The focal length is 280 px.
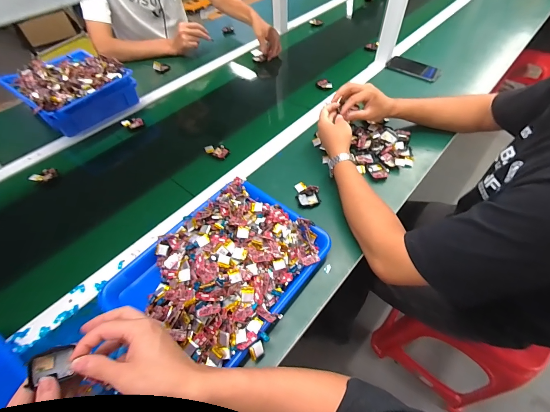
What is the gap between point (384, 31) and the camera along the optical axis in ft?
2.680

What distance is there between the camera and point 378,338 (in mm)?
1029

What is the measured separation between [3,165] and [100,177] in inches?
8.36

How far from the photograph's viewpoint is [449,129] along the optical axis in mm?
660

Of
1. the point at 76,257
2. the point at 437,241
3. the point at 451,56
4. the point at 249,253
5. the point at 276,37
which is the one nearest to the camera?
the point at 437,241

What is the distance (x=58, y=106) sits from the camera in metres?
0.680

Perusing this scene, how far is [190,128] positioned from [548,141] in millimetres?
1208

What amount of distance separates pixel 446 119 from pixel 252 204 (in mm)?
482

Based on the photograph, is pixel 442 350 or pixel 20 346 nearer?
pixel 20 346

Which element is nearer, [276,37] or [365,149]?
[365,149]

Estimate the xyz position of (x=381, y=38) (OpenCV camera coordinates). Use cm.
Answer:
(31.7, -49.5, 83.3)

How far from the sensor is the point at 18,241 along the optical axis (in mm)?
736

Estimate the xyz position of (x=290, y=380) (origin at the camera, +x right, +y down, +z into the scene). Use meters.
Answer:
(0.019, 0.214, 0.345)

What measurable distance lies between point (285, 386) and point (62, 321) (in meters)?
0.381

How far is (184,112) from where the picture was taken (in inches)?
48.69

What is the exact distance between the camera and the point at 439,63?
52.27 inches

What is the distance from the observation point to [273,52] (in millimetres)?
931

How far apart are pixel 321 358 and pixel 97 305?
2.646 feet

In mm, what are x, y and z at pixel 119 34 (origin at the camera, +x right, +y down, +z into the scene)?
(-581, -644, 1055)

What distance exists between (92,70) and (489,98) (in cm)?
98.6

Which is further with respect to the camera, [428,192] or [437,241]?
[428,192]

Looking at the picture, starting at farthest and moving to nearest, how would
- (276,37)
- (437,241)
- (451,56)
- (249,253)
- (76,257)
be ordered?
(451,56) → (276,37) → (76,257) → (249,253) → (437,241)

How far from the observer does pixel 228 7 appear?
3.330 ft
